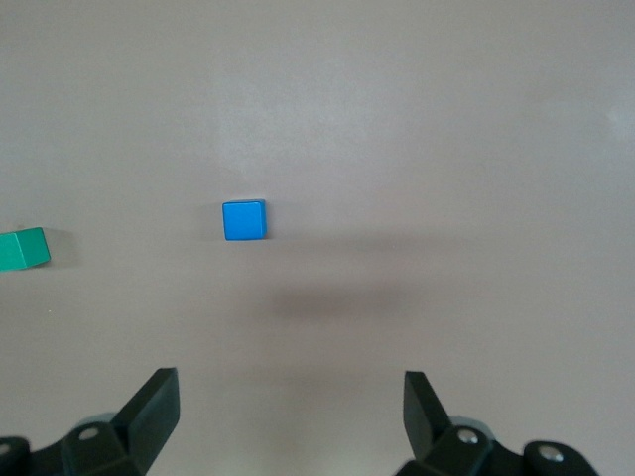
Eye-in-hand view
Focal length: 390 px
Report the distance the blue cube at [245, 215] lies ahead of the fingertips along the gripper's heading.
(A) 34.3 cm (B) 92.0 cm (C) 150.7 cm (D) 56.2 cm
(A) 34.3 cm
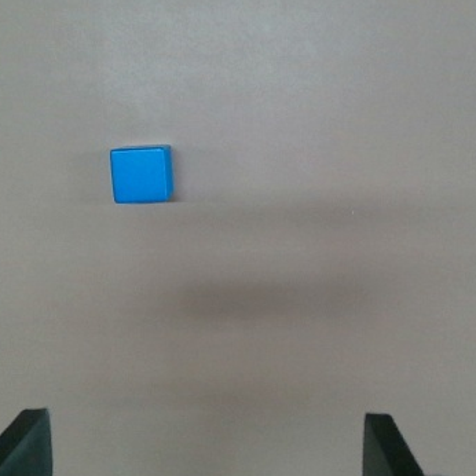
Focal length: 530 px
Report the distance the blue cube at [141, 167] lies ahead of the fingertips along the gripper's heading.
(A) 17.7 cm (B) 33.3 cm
(B) 33.3 cm
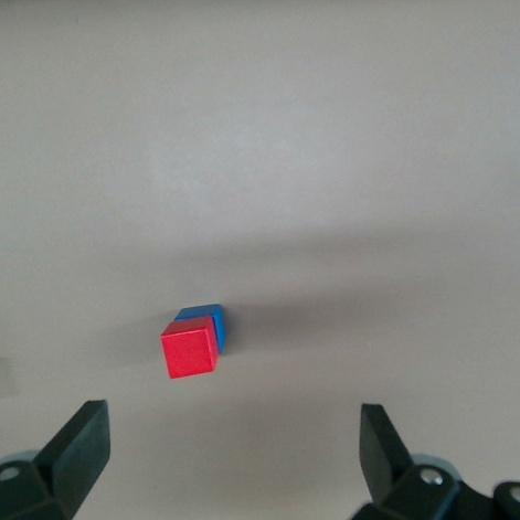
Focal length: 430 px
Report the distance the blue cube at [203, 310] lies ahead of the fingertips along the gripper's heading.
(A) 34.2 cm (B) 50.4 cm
(A) 34.2 cm
